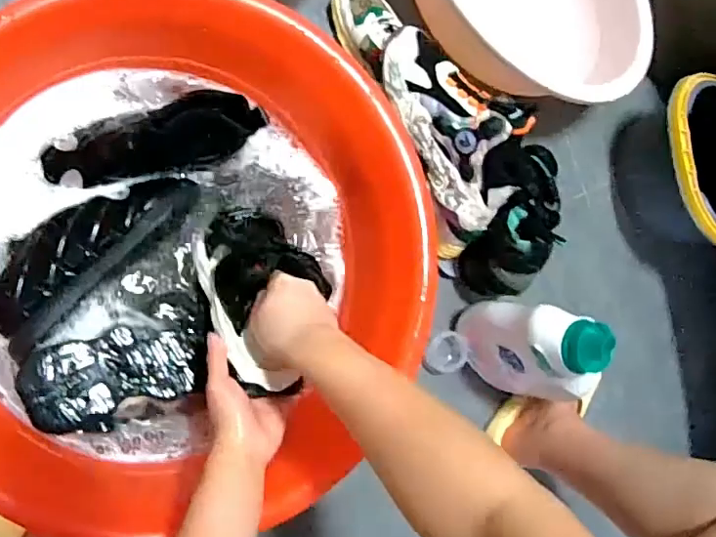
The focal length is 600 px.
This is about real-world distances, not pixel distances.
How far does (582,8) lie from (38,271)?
2.813 feet

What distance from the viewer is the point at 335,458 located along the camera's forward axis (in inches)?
21.58

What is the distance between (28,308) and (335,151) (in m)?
0.348

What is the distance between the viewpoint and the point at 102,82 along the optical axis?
569 mm

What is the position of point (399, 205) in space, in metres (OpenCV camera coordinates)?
(0.040, -0.059, 0.568)

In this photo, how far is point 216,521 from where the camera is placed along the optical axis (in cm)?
42.9

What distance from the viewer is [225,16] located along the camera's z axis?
20.59 inches

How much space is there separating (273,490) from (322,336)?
0.472ft

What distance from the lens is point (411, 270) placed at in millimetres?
566

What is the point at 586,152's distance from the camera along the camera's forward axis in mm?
879

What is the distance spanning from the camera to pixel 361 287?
0.616 m

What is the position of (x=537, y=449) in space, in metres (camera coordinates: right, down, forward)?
(0.226, 0.213, 0.686)

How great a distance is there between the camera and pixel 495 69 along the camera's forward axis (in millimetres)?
834

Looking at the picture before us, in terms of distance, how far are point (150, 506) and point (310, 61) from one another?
0.443 meters

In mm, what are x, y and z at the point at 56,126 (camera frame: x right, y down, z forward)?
(-304, -149, 549)

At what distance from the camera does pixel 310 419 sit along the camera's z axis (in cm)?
55.7
